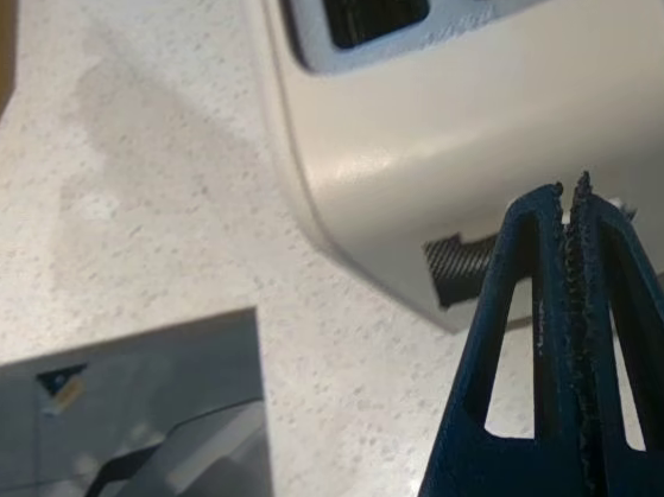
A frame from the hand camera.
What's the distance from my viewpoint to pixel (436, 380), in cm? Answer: Roughly 35 centimeters from the viewpoint.
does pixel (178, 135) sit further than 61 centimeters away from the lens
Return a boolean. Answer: False
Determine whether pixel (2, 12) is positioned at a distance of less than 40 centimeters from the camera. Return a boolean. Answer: False
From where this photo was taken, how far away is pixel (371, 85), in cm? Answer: I'd estimate 21 centimeters.
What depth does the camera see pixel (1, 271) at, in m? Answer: I'd say 0.49 meters.
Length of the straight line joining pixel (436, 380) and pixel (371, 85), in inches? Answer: Roughly 7 inches in a straight line.
